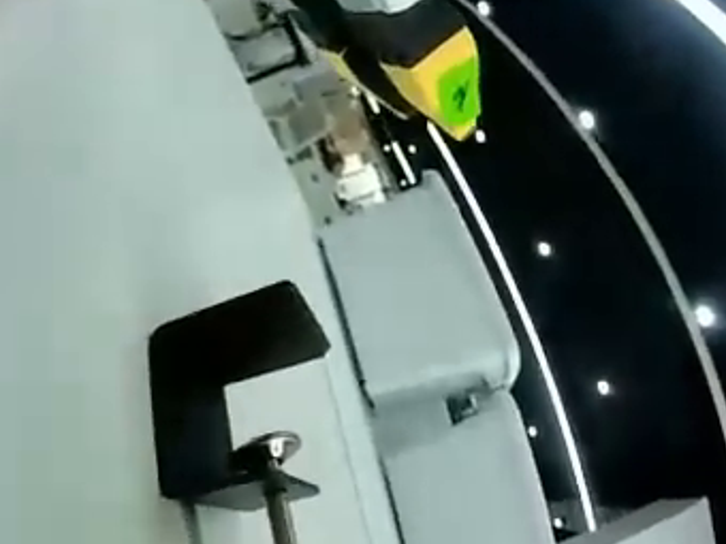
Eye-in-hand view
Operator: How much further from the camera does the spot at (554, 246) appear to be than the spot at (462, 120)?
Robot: Estimated 413.6 centimeters.
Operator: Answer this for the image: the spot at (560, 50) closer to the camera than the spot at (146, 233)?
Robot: nope
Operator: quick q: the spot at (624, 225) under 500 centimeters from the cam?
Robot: yep
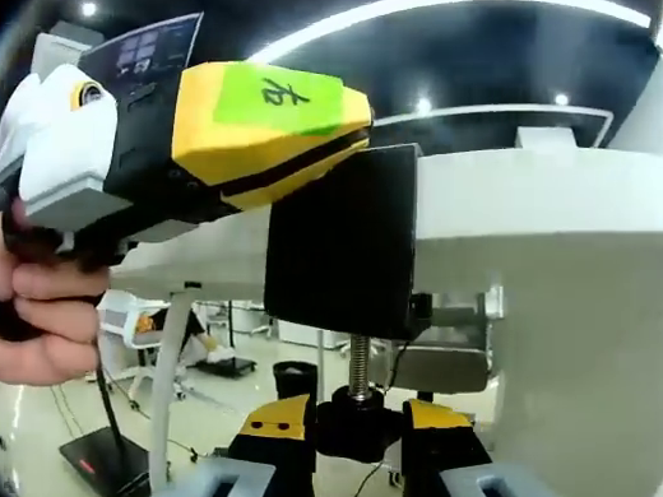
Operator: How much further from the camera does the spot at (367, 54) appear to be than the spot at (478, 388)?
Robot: Estimated 147.5 centimeters.
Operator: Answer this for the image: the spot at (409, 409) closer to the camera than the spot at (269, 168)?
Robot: nope
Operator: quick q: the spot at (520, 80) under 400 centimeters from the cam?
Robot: yep
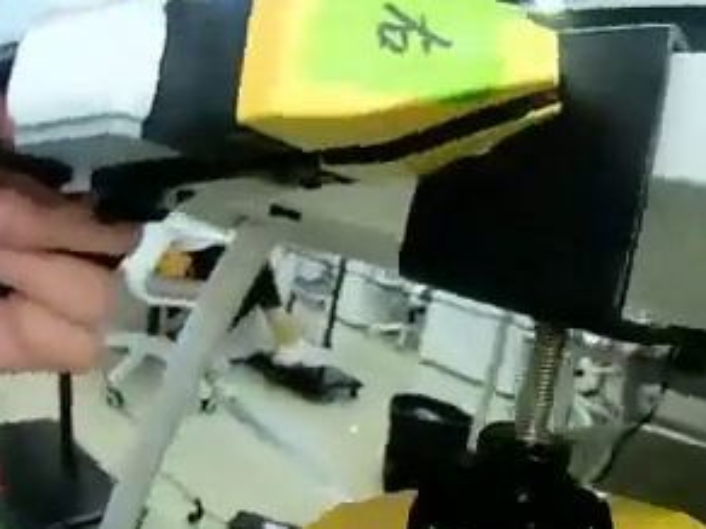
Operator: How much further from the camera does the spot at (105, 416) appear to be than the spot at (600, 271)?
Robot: Estimated 130.8 centimeters.
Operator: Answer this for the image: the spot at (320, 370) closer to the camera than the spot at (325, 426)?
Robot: nope
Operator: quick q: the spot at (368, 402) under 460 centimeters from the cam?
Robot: yep
